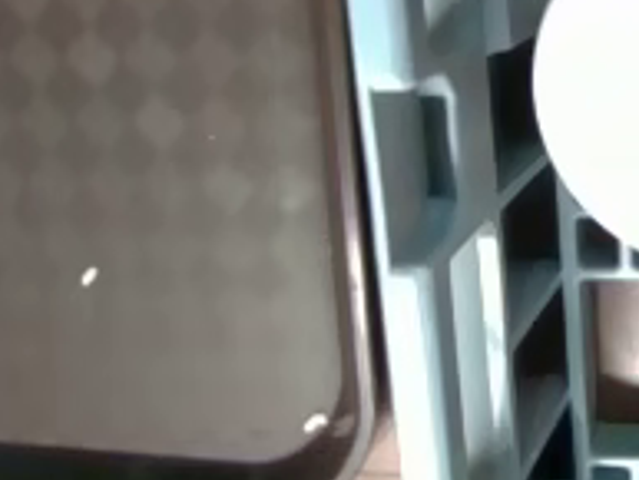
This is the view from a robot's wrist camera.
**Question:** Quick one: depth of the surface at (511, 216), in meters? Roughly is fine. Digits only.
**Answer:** 0.25

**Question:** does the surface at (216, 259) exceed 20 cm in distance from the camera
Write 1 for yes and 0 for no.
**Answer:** 1

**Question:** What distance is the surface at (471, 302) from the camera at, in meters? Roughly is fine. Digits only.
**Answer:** 0.20

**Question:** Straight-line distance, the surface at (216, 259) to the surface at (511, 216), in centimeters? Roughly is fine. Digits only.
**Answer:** 9

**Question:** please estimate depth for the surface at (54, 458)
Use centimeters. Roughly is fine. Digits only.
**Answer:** 36

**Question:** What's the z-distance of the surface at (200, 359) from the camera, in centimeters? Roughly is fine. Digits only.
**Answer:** 33

